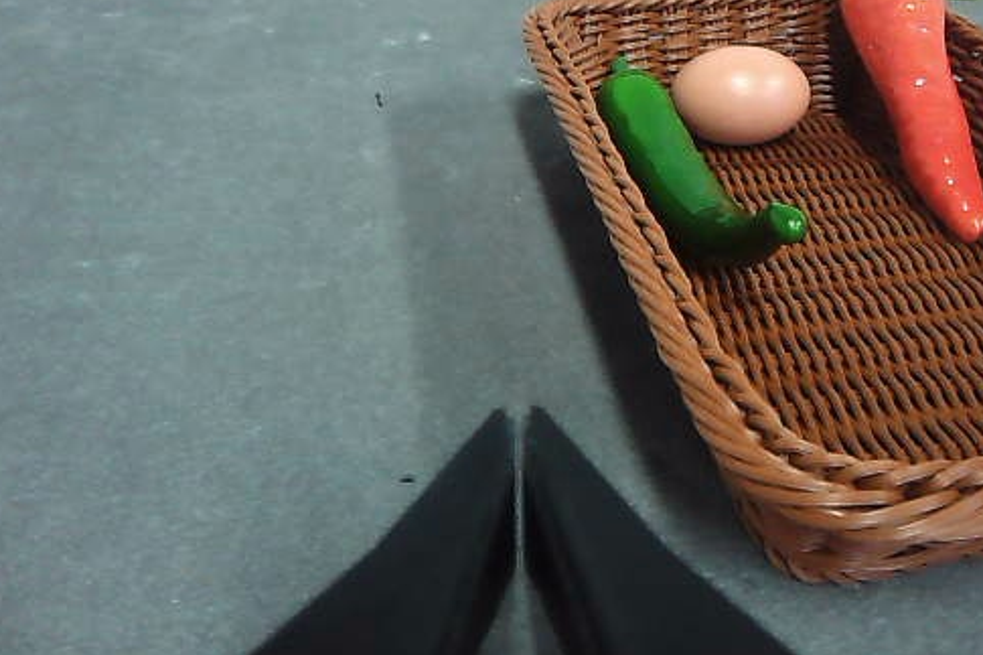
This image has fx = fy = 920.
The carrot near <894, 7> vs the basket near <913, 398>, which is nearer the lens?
The basket.
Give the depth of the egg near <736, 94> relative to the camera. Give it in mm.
~388 mm.
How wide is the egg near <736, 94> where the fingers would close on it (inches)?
~2.3 in.
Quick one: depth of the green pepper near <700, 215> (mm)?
~317 mm.
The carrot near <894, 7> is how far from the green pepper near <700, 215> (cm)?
~14.9 cm.
